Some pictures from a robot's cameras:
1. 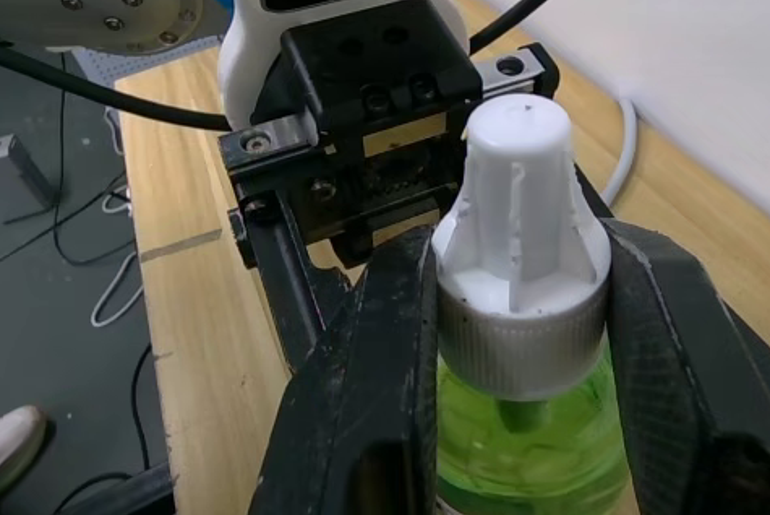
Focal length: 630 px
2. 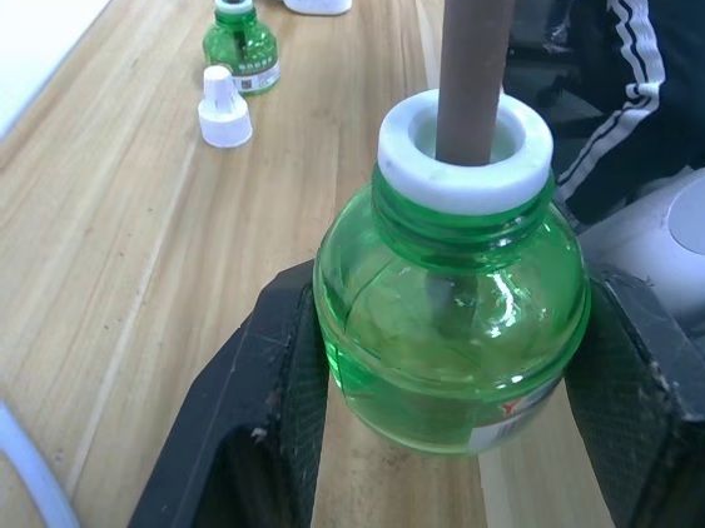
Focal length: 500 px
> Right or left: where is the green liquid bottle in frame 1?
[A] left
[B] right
[B]
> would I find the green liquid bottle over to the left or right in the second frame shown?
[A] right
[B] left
[B]
